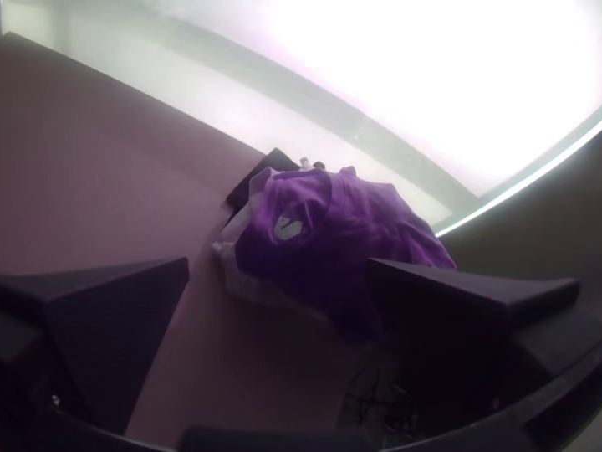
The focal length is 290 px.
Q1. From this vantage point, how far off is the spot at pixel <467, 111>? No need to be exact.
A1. From the lens, the spot at pixel <467, 111> is about 0.50 m away.

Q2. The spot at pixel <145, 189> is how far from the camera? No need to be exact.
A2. The distance from the camera to the spot at pixel <145, 189> is 0.44 m.

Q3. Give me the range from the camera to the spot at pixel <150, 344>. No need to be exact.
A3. The spot at pixel <150, 344> appears at a camera distance of 0.08 m.

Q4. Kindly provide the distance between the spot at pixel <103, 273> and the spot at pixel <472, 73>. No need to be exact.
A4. The vector from the spot at pixel <103, 273> to the spot at pixel <472, 73> has a length of 0.61 m.

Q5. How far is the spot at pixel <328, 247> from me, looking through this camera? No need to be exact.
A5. From where the picture was taken, the spot at pixel <328, 247> is about 0.32 m away.

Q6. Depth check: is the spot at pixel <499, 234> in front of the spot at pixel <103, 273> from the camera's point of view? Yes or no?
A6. no

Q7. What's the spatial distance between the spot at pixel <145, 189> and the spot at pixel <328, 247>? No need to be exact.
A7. The Euclidean distance from the spot at pixel <145, 189> to the spot at pixel <328, 247> measures 0.33 m.

